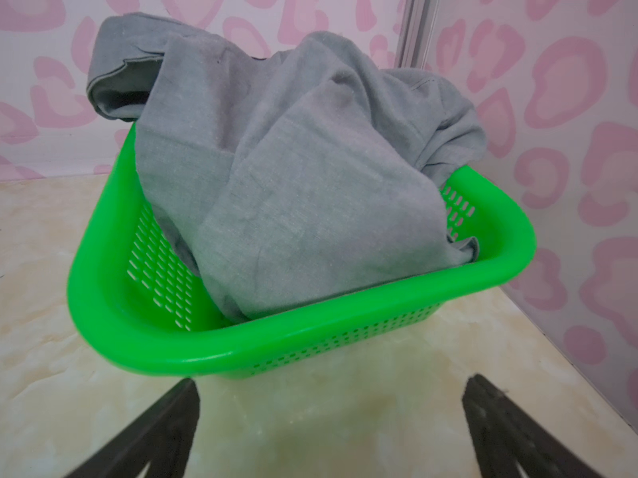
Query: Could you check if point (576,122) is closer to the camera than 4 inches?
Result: Nope.
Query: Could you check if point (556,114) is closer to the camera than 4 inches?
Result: Nope.
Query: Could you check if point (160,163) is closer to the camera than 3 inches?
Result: Nope.
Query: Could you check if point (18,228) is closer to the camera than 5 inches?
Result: Nope.
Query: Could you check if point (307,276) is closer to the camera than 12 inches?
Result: Yep.
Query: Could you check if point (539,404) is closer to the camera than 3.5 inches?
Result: Nope.
